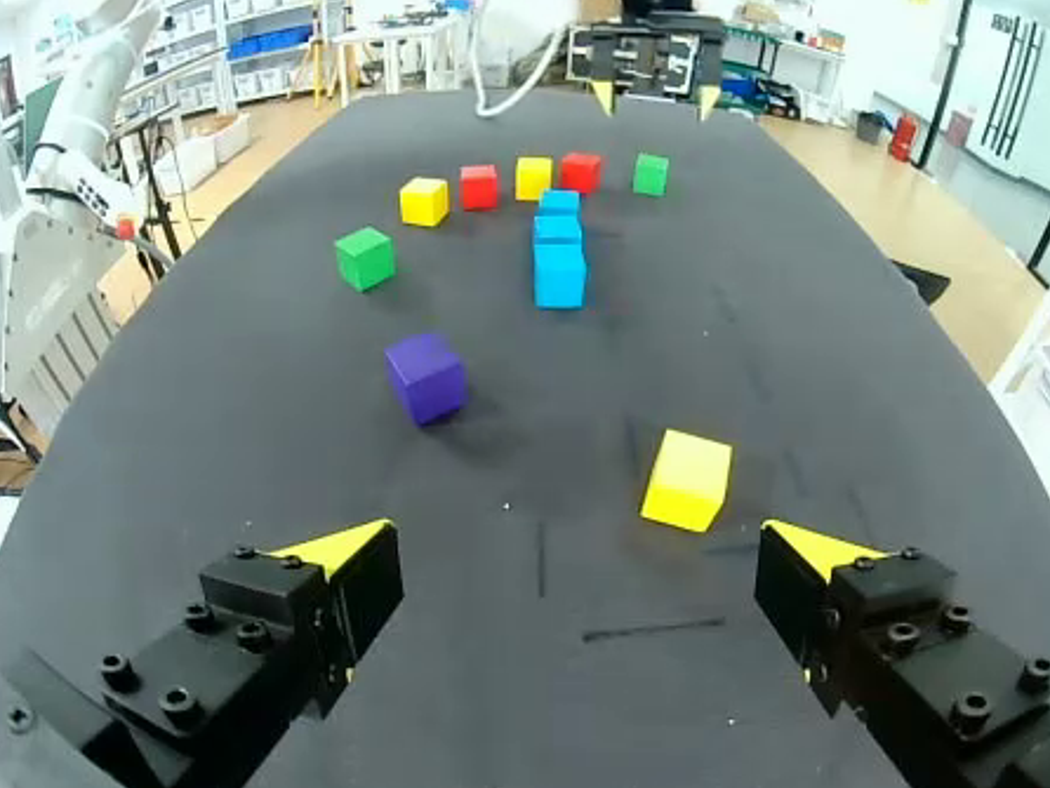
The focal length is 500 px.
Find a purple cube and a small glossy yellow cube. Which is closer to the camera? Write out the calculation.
Purple cube: pixel (427, 372), depth: about 22.3 cm
Small glossy yellow cube: pixel (530, 177), depth: about 41.8 cm
Depths: 22.3 < 41.8
Closer: purple cube
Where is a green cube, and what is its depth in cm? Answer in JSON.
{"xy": [363, 255], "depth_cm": 29.7}
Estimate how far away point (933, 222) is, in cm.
261.1
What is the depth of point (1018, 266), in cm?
240.6
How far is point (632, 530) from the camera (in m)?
0.207
